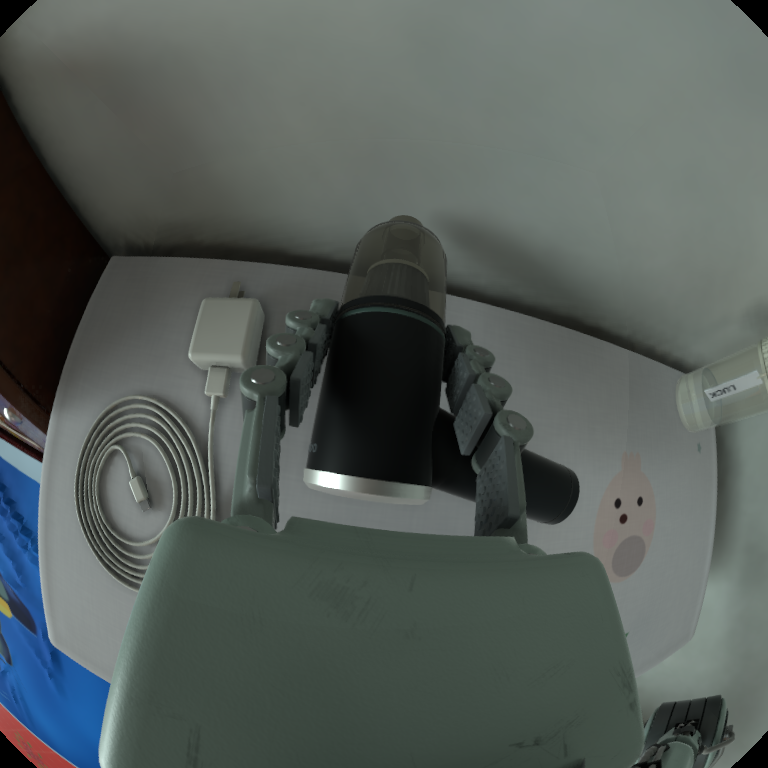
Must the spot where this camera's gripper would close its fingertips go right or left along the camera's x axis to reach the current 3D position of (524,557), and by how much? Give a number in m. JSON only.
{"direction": "right", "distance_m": 0.023}

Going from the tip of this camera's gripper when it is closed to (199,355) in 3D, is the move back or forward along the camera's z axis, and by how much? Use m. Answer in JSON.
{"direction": "forward", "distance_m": 0.028}

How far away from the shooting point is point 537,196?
15.9 cm

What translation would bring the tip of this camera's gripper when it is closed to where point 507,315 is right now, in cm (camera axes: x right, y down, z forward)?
(10.5, -4.2, 10.5)

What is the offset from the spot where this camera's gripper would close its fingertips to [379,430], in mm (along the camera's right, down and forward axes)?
(-4, 35, -33)

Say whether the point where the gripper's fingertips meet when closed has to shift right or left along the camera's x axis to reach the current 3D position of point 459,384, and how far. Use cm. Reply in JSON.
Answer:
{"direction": "right", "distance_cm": 2.9}

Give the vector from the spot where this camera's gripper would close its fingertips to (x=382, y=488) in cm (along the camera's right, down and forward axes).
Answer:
(-0.3, 5.6, -3.9)

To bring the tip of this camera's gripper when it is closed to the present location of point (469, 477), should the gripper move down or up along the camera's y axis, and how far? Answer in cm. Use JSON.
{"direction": "down", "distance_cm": 6.0}

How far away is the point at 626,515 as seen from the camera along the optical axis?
8.60 inches

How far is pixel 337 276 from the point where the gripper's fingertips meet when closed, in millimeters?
119

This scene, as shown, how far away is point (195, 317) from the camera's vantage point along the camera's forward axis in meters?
0.210

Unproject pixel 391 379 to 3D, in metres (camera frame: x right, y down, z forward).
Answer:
(0.003, -0.002, 0.122)

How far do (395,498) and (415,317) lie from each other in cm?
7.5

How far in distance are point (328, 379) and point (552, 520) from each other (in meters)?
0.142

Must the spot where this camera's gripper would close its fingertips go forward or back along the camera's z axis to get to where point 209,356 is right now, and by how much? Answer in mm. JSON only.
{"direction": "forward", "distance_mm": 29}

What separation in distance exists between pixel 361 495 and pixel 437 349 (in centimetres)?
7.2

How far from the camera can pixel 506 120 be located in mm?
114

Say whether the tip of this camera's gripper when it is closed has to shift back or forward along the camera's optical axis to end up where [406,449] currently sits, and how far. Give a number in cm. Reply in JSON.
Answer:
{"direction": "back", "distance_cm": 3.2}

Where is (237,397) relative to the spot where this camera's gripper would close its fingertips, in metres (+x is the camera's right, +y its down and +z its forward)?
(-0.104, 0.027, 0.051)

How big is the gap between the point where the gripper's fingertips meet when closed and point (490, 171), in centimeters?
12.6
